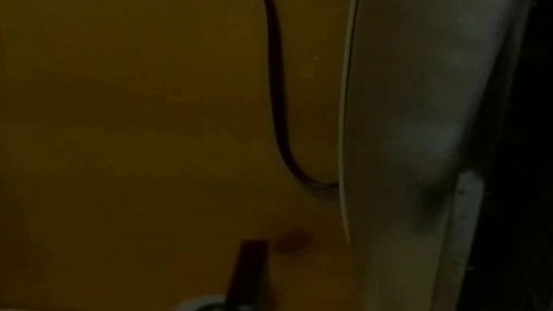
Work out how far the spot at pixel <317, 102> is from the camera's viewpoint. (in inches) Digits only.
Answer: 12.6
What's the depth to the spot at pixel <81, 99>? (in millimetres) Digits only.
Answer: 339
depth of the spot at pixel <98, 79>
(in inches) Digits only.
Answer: 13.1
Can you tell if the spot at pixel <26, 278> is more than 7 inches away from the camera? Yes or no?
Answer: yes
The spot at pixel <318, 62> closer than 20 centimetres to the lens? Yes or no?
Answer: no
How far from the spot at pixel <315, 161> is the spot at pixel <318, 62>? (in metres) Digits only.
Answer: 0.060
